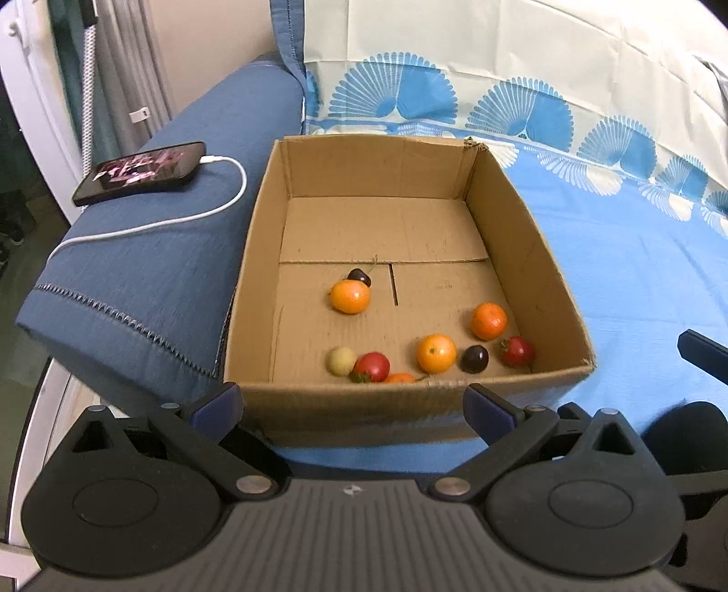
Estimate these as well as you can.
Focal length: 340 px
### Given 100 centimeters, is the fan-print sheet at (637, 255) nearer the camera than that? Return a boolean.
True

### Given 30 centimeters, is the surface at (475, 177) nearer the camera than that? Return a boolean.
False

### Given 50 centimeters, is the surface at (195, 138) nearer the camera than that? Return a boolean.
True

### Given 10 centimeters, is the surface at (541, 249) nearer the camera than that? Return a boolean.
False

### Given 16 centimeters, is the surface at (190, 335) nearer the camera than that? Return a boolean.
False

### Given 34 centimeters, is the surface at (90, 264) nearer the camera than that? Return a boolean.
True

